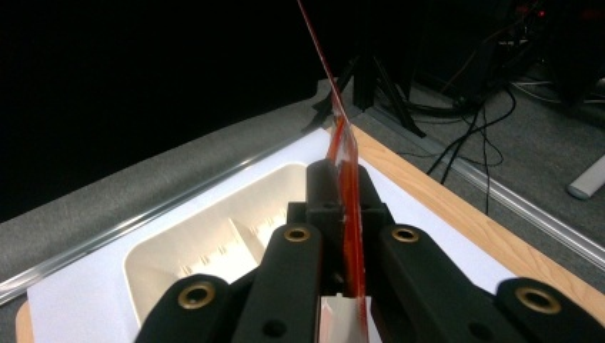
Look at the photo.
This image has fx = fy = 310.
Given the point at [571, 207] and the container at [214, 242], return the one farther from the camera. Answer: Depth comparison of the point at [571, 207] and the container at [214, 242]: the farther is the point at [571, 207].
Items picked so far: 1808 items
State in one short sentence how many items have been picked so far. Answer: So far, 1808 items have been picked.
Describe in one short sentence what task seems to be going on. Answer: A gripper seems to be holding a thin, red-edged item above a table with a cream tray on it.
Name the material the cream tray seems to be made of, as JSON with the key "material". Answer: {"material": "plastic"}
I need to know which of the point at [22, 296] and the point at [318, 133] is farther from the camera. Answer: Of the pair the point at [22, 296] and the point at [318, 133], the one farther out is the point at [22, 296].
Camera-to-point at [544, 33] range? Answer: The point at [544, 33] has a depth from the camera of 151.1 centimetres.
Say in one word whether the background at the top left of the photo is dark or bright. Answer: Dark
